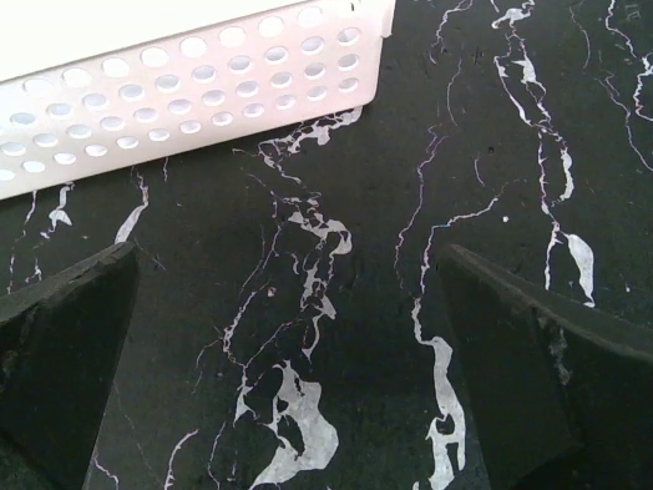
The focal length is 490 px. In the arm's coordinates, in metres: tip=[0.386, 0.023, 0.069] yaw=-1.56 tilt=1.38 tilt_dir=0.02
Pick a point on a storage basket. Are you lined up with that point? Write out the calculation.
Storage basket: at (142, 65)
Spot straight below the gripper: (301, 312)
Gap right in the image: about -0.054 m
Gap up in the image: about 0.076 m
Image right, in the arm's axes = (cos(yaw), sin(yaw)) = (cos(-1.56), sin(-1.56)) = (0.011, -1.000)
Image up, in the arm's axes = (-sin(yaw), cos(yaw)) = (1.000, 0.011)
Move = gap right * image right + gap up * image up = -0.054 * (0.011, -1.000) + 0.076 * (1.000, 0.011) = (0.075, 0.055) m
Goal = tip + move = (0.386, 0.023) + (0.075, 0.055) = (0.461, 0.078) m
Length of the move = sqrt(0.075^2 + 0.055^2) = 0.093 m
Lined up (within 0.02 m)? 0.093 >= 0.02, so no
